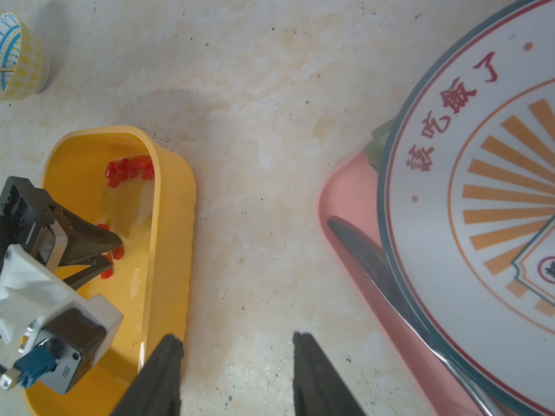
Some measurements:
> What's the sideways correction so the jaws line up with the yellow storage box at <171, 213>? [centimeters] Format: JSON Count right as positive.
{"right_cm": -5.4}
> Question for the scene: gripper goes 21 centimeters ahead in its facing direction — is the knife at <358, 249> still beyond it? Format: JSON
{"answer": false}
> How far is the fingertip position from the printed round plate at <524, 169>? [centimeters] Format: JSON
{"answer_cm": 17.2}
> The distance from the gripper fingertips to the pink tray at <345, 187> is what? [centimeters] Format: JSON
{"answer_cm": 14.4}
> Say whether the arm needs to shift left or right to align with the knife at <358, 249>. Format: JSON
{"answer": "right"}
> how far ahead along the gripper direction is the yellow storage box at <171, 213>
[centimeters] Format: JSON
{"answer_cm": 12.7}
